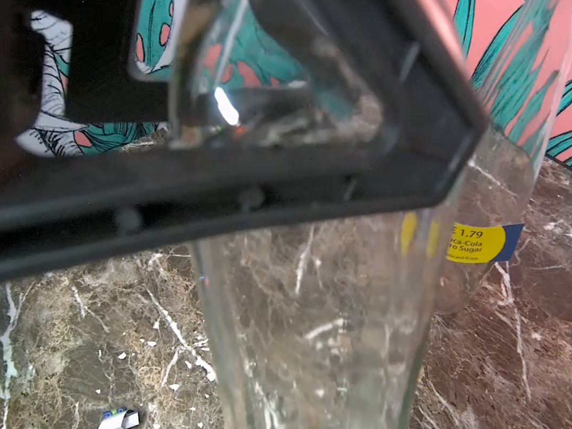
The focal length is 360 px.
Of the spot at column 555, row 159 and the spot at column 501, row 347, which is a longer way from the camera?

The spot at column 555, row 159.

quick q: the spot at column 560, row 340 farther from cam than the spot at column 5, row 297? (Y/N)

N.

Is the spot at column 85, row 290 in excess of 20 cm from the lens? (Y/N)

Y.

Work out which of the spot at column 551, row 426 and the spot at column 518, row 258 is closer to the camera.

The spot at column 551, row 426.

The spot at column 551, row 426 to the spot at column 5, row 297, how far?

58.2 cm.

